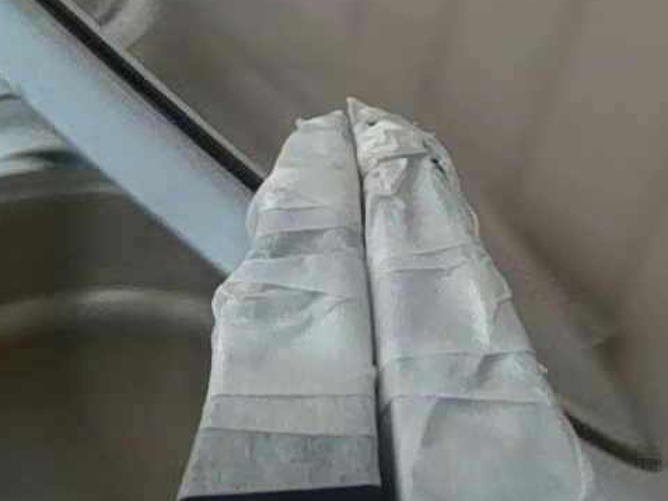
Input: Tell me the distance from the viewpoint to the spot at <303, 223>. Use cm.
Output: ~9.9 cm
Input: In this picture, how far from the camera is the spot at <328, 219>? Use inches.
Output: ~3.9 in
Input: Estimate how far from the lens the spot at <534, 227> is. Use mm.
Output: ~451 mm
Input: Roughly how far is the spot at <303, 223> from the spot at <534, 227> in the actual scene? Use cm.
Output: ~36.7 cm
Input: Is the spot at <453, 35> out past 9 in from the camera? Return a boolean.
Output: True
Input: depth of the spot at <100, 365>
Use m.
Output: ~0.438 m
